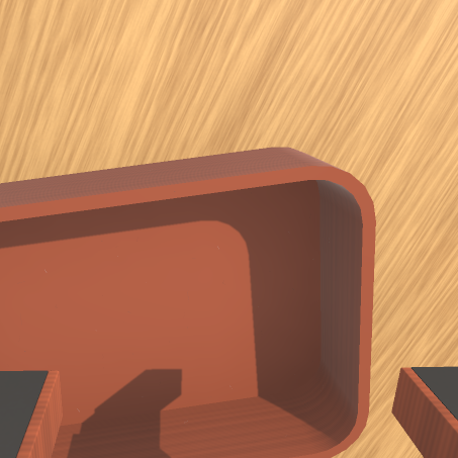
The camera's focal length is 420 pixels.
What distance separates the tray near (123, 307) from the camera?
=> 14.9 cm
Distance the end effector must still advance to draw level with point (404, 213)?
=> 6.7 cm
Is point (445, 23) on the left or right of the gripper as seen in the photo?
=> right
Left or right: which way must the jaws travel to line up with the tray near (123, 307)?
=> left
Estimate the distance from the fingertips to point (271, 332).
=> 7.4 cm
